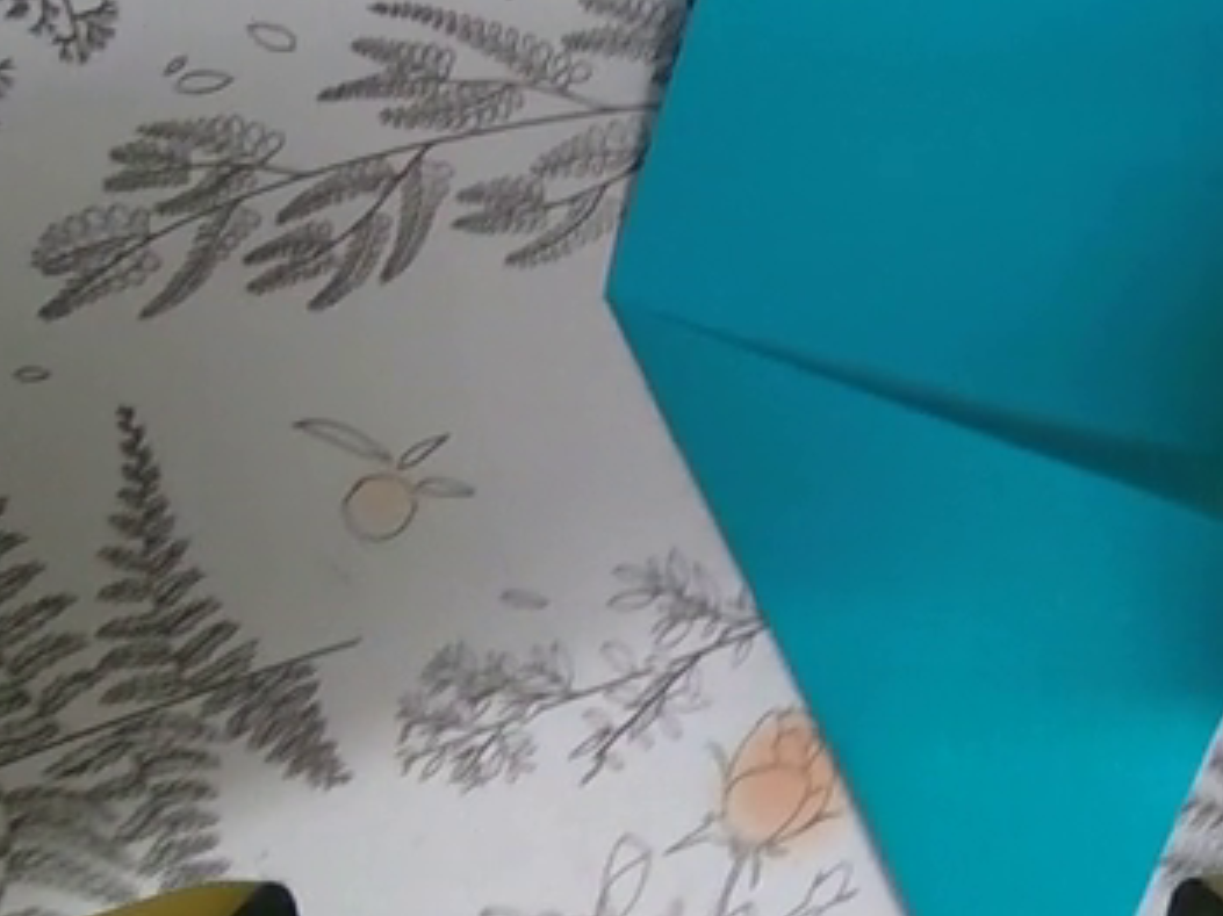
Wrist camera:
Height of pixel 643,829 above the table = 0.0 cm
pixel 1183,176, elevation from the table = 1.6 cm
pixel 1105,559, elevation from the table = 2.0 cm
